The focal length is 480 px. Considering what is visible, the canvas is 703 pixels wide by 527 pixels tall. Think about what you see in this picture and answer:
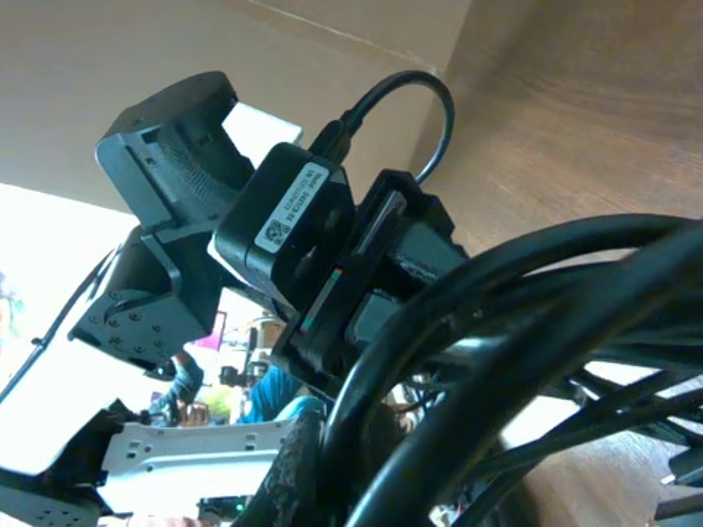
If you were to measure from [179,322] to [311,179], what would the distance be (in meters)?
0.151

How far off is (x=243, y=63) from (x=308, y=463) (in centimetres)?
83.1

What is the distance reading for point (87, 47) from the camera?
75.0 centimetres

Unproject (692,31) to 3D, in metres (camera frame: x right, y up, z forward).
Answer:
(0.260, 0.177, 0.364)

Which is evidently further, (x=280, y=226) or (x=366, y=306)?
(x=366, y=306)

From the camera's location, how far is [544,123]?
521 mm

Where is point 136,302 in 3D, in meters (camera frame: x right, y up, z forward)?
(-0.118, -0.021, 0.259)

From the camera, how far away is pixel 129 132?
21.3cm

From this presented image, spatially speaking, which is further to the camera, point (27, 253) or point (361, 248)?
point (27, 253)

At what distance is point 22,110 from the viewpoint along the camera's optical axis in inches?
30.28

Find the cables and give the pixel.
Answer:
(567,306)

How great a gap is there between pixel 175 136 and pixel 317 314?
0.102 m

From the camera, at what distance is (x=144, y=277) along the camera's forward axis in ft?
0.858

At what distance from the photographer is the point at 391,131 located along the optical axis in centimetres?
87.8

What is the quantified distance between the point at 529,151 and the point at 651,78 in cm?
15.3

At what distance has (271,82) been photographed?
81.3cm

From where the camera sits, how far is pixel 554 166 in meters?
0.487

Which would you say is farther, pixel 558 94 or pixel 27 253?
pixel 27 253
